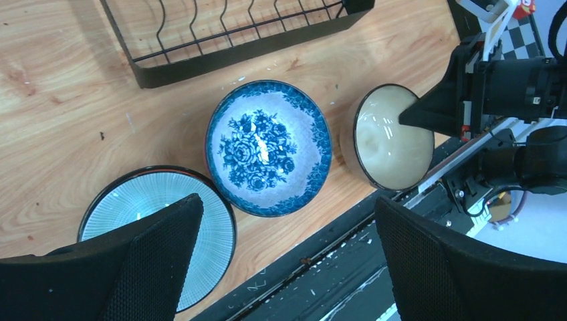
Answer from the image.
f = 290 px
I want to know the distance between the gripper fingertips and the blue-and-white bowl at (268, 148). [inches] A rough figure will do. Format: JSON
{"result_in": 6}
